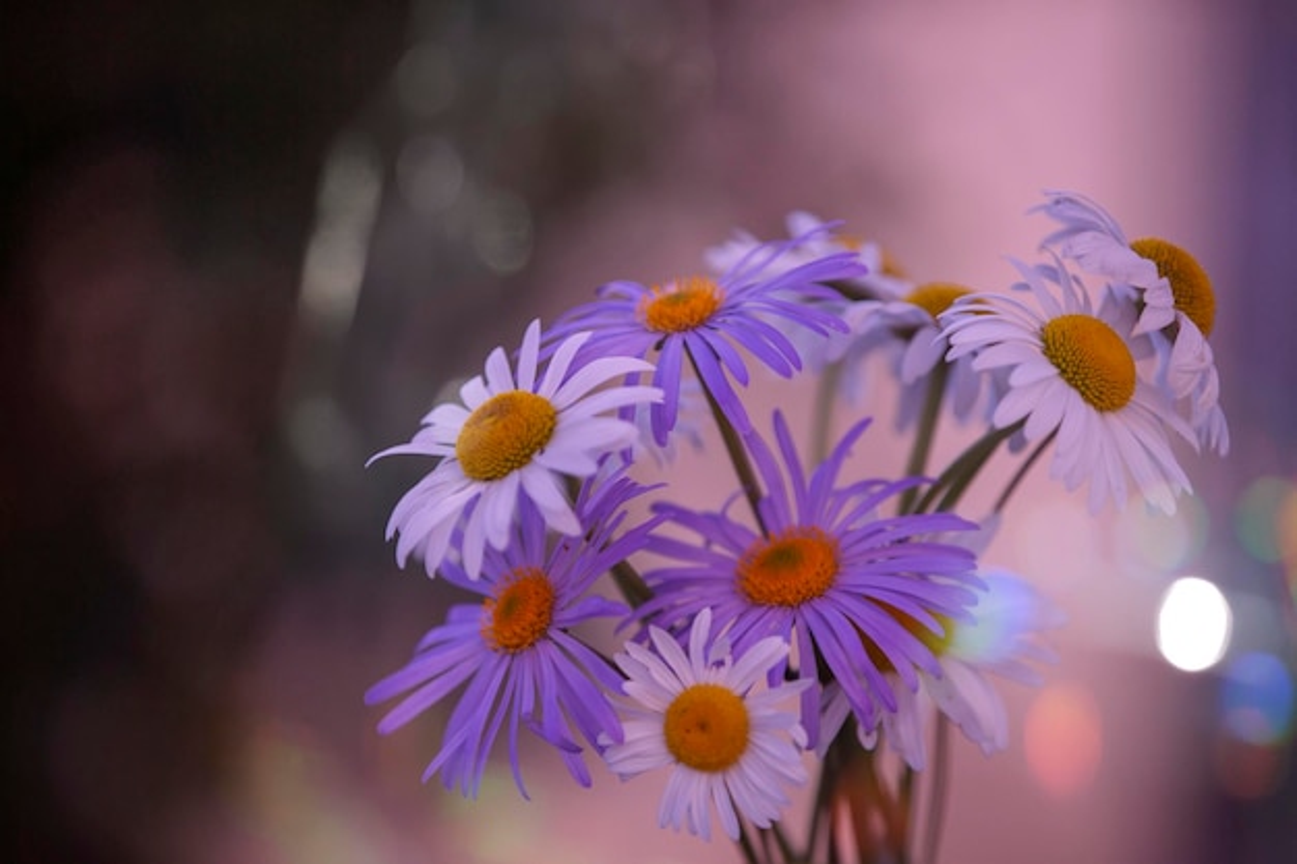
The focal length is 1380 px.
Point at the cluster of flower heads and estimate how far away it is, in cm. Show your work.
Location: (790, 529)
Opposite edges: (367, 697), (1213, 311)
Apparent size = √((1213 − 367)² + (697 − 311)²) = 930 px
Actual size ≈ 12.9 cm
Depth = focal length × actual size / apparent size = 1380 × 12.9 / 930 = 19.1 cm
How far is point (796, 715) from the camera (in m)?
0.179
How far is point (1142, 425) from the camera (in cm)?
18.3
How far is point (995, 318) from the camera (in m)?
0.183
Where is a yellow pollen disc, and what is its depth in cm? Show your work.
Location: (504, 434)
Opposite edges: (460, 467), (548, 400)
Apparent size = √((548 − 460)² + (467 − 400)²) = 111 px
Actual size ≈ 1.5 cm
Depth = focal length × actual size / apparent size = 1380 × 1.5 / 111 = 18.6 cm
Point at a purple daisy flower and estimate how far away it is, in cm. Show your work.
Location: (819, 577)
Opposite edges: (657, 535), (968, 614)
Apparent size = √((968 − 657)² + (614 − 535)²) = 321 px
Actual size ≈ 4.5 cm
Depth = focal length × actual size / apparent size = 1380 × 4.5 / 321 = 19.3 cm
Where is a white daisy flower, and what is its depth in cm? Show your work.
Location: (512, 448)
Opposite edges: (396, 550), (628, 357)
Apparent size = √((628 − 396)² + (550 − 357)²) = 302 px
Actual size ≈ 4.1 cm
Depth = focal length × actual size / apparent size = 1380 × 4.1 / 302 = 18.7 cm
